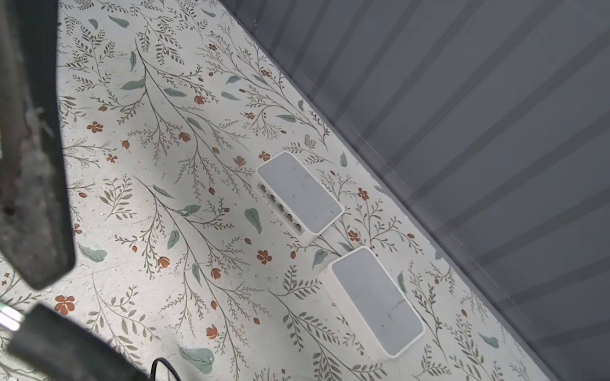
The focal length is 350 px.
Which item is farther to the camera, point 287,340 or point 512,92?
point 512,92

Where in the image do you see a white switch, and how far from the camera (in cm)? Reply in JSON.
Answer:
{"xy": [299, 193], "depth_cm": 42.5}

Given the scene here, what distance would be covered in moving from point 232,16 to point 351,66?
0.235 meters

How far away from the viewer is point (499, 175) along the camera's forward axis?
0.493 metres

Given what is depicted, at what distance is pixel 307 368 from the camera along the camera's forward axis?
12.82 inches

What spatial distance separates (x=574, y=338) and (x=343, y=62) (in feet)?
1.452

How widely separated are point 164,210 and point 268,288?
0.133 meters

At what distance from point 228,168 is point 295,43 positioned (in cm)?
29.5

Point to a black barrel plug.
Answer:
[61, 342]

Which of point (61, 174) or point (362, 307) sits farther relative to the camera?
point (362, 307)

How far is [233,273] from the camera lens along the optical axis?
34.3cm

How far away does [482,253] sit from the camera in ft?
1.745

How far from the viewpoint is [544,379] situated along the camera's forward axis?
18.64 inches

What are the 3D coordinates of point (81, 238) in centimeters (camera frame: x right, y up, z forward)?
(-20.6, -4.0, 28.0)

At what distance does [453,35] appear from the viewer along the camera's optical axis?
482 mm

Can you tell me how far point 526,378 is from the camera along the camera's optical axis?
460mm

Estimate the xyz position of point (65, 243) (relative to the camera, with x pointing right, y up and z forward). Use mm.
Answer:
(-48, -10, 60)

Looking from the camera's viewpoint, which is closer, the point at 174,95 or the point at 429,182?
the point at 174,95

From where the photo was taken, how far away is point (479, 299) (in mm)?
503
